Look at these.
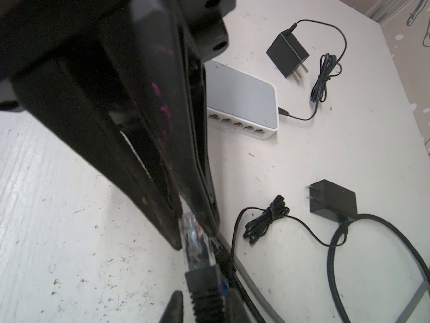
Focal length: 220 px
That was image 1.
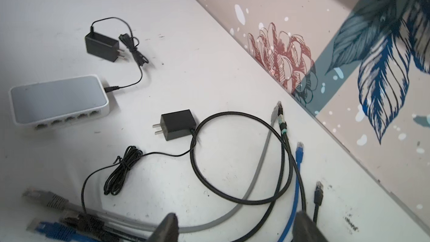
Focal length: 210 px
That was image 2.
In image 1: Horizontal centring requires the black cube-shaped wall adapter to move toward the left.
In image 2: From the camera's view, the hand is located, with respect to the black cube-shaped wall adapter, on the right.
